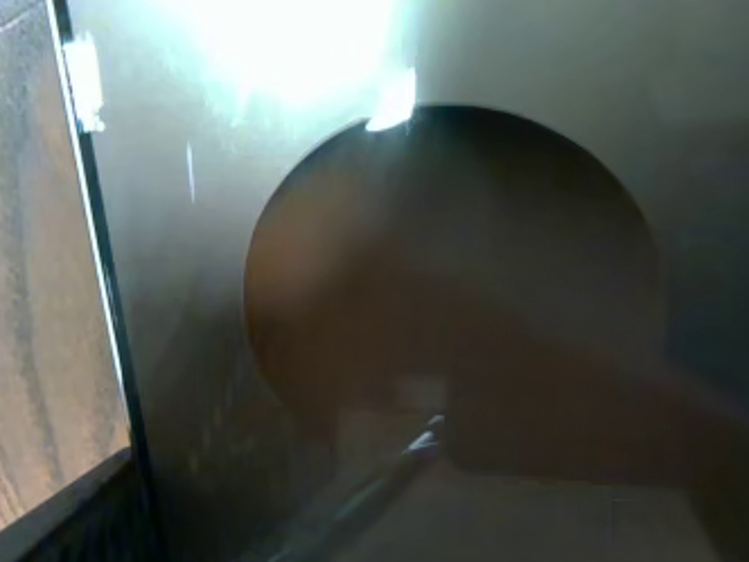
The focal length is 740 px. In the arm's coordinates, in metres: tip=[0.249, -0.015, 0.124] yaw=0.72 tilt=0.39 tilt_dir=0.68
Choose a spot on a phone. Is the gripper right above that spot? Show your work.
Phone: pixel (461, 53)
Going straight down, the gripper lands at: (472, 496)
Offset right in the picture ≈ 0.003 m
Offset up in the picture ≈ 0.055 m
Picture right, in the arm's axes = (cos(yaw), sin(yaw)) = (cos(0.72), sin(0.72)) = (0.752, 0.659)
Picture up, in the arm's axes = (-sin(yaw), cos(yaw)) = (-0.659, 0.752)
Move = offset right × picture right + offset up × picture up = 0.003 × (0.752, 0.659) + 0.055 × (-0.659, 0.752) = (-0.034, 0.043) m
Goal = tip + move = (0.249, -0.015) + (-0.034, 0.043) = (0.215, 0.028) m
Length of the move = √((-0.034)² + 0.043²) = 0.055 m
Lined up (within 0.02 m)? 0.055 ≥ 0.02, so no
